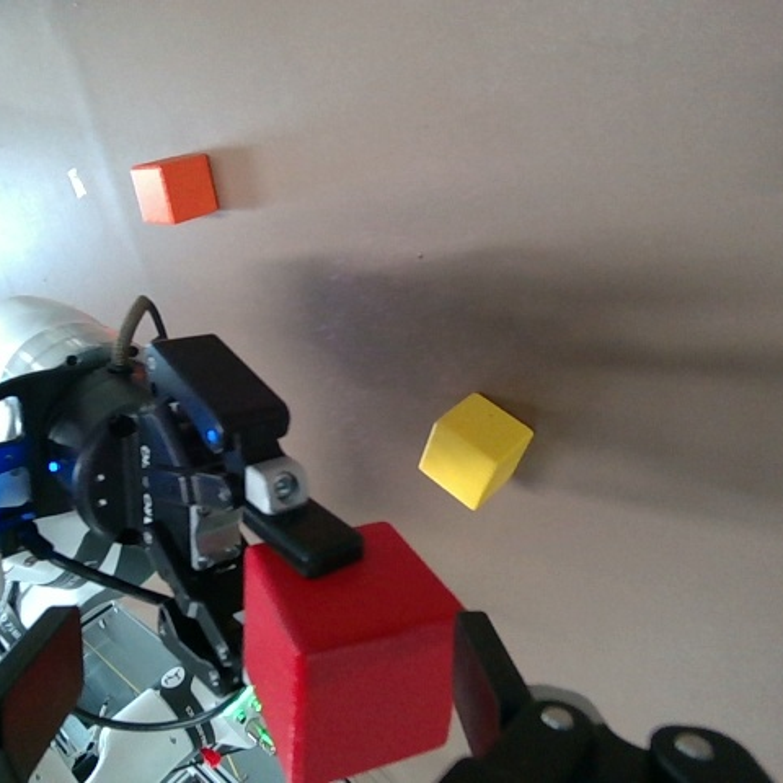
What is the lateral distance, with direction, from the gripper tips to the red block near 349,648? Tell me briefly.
Measured left/right from the fingertips, the red block near 349,648 sits 2.0 centimetres to the right.
